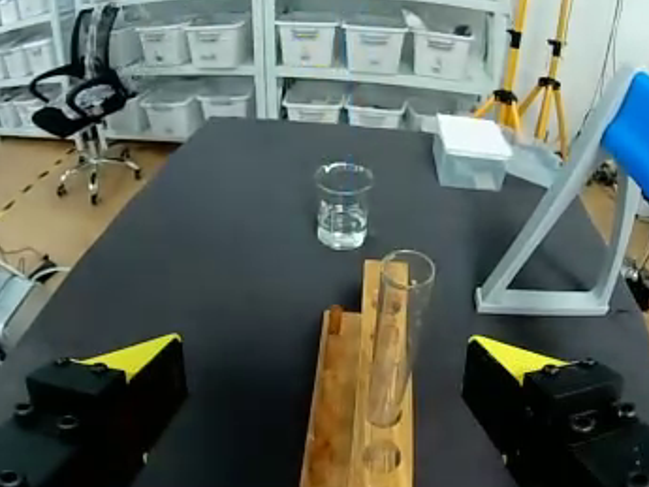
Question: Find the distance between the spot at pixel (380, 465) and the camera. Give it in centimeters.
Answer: 19.5

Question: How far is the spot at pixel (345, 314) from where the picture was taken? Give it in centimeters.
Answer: 37.0

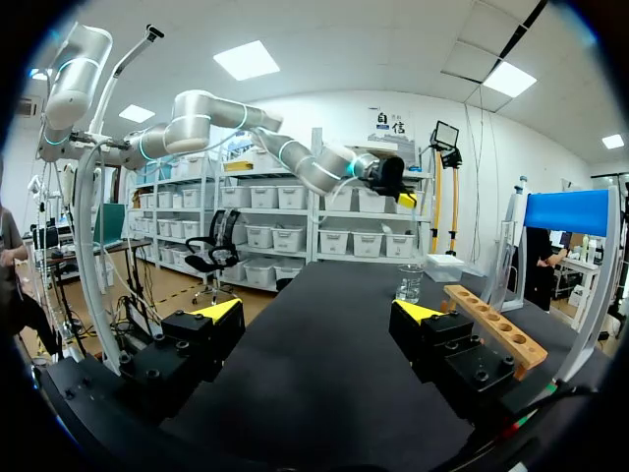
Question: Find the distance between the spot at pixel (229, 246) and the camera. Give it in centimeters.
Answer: 180.9

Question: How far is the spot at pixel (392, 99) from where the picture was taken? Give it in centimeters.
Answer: 221.7

